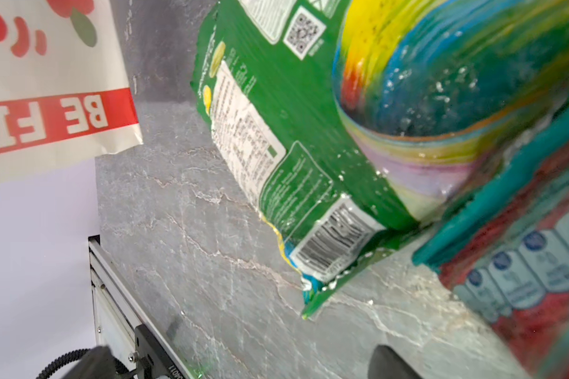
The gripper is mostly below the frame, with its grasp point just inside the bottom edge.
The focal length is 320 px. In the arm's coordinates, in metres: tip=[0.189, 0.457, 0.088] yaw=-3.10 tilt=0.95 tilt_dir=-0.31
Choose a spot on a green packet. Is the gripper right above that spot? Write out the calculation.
Green packet: at (397, 35)
Going straight down, the gripper lands at: (366, 287)
Offset right in the picture ≈ 0.022 m
Offset up in the picture ≈ 0.088 m
Picture right, in the arm's axes = (cos(yaw), sin(yaw)) = (cos(-3.10), sin(-3.10)) = (-0.999, -0.042)
Picture up, in the arm's axes = (-sin(yaw), cos(yaw)) = (0.042, -0.999)
Move = offset right × picture right + offset up × picture up = 0.022 × (-0.999, -0.042) + 0.088 × (0.042, -0.999) = (-0.018, -0.089) m
New position = tip + move = (0.189, 0.457) + (-0.018, -0.089) = (0.171, 0.368) m
Length of the move = √((-0.018)² + (-0.089)²) = 0.091 m
Lined up (within 0.02 m)? 0.091 ≥ 0.02, so no
